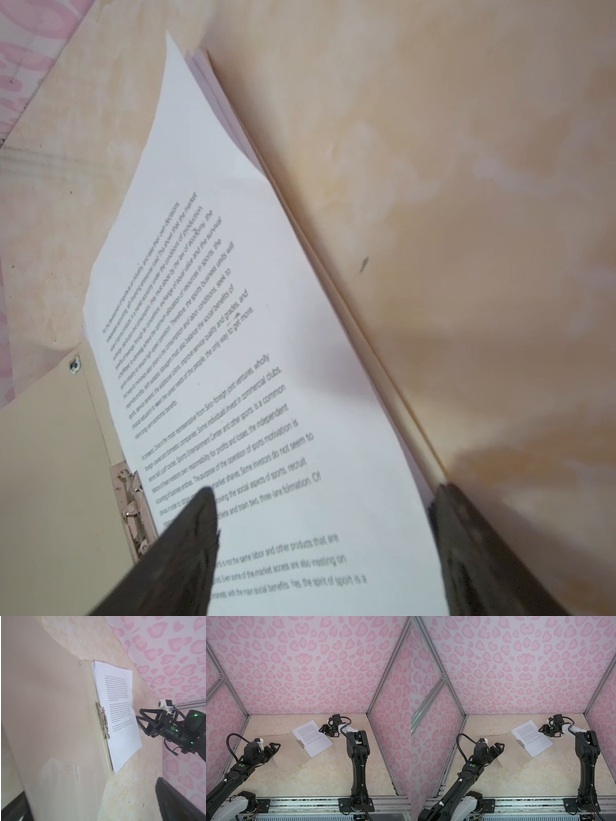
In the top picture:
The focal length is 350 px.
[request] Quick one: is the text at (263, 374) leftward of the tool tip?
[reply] Yes.
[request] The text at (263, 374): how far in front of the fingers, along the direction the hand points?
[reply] 1.9 inches.
